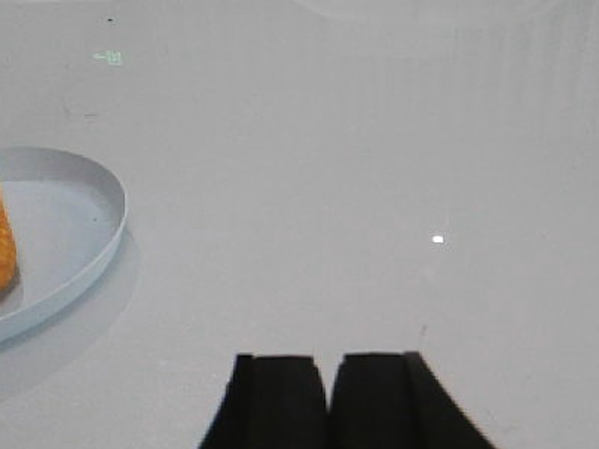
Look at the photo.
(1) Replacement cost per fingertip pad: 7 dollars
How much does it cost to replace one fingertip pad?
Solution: Replacing one fingertip pad costs 7 dollars.
(2) Camera-wise, the point at (x=323, y=250) or the point at (x=45, y=66), which is closer?
Solution: Pretty sure it's the point at (x=323, y=250).
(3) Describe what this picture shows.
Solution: Two dark gripper fingers point over a pale, mostly bare surface, with a light-coloured round dish holding something orange partly visible at the left edge.
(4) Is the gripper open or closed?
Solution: Almost fully closed
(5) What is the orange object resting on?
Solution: A light-coloured round dish
